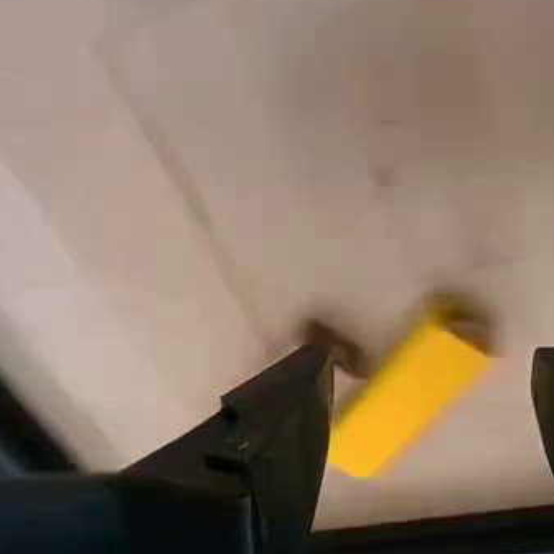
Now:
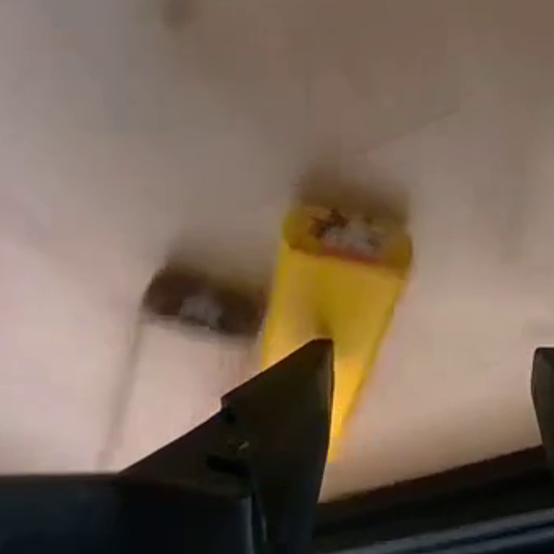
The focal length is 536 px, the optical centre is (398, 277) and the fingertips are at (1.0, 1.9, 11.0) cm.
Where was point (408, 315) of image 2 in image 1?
[471, 392]
